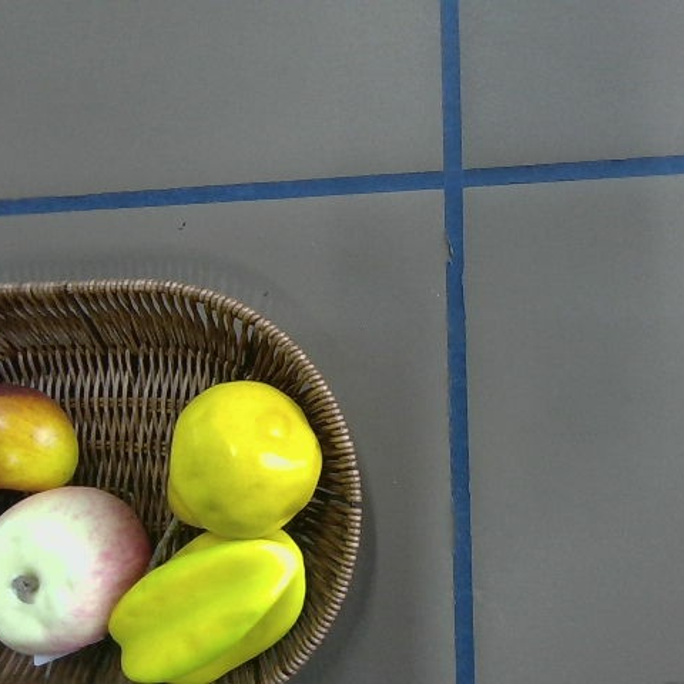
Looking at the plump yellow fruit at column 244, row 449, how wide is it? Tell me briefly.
Something like 7.0 cm.
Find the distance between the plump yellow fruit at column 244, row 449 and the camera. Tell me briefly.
Close to 30.0 cm.
